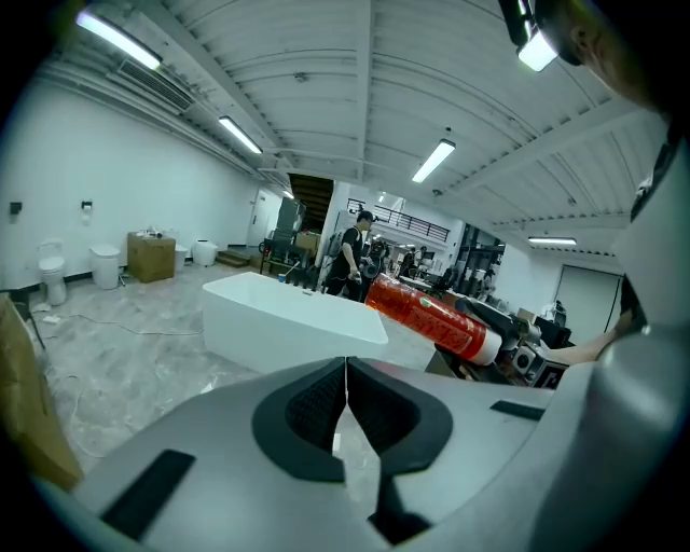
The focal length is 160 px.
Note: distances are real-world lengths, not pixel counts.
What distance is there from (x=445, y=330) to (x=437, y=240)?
22.995 feet

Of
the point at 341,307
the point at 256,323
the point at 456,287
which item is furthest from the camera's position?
the point at 456,287

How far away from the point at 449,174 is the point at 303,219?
148.20 inches

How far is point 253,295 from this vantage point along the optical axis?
119.5cm

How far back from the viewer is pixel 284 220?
3.968 metres

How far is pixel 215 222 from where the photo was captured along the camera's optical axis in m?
3.360

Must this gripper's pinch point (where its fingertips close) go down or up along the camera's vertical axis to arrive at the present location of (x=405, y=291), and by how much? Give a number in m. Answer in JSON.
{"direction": "up", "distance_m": 0.034}

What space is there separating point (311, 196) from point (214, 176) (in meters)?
2.636

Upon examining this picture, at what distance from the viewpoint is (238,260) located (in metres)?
3.715

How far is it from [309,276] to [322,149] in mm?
2816

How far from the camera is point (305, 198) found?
455.4 cm

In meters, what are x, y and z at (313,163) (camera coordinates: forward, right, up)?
(3.336, -0.706, 2.702)

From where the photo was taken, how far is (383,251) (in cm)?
310.2

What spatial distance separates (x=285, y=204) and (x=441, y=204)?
154.31 inches

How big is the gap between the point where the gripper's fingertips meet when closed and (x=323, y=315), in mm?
1162

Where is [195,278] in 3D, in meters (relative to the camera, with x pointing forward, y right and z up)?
(2.270, -2.570, -0.010)

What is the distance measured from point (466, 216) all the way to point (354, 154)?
3.065 meters

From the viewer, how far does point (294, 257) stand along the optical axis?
157.65 inches

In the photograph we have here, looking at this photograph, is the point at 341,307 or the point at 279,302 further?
the point at 341,307

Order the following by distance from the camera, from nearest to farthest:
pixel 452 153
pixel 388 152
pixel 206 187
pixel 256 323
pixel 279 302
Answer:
pixel 256 323
pixel 279 302
pixel 452 153
pixel 388 152
pixel 206 187

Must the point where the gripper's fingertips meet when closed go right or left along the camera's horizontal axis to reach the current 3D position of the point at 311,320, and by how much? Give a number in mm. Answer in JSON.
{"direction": "left", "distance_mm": 228}

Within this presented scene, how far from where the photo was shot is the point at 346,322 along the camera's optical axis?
3.948 ft

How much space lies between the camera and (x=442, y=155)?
1.548 m

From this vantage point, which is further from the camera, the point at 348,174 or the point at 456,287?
the point at 456,287

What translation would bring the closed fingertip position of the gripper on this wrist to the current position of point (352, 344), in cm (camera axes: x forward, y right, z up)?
(91.3, 4.9, -38.3)

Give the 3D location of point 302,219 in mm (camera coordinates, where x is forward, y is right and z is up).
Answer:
(4407, -1160, 1671)

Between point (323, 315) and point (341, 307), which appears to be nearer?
point (323, 315)
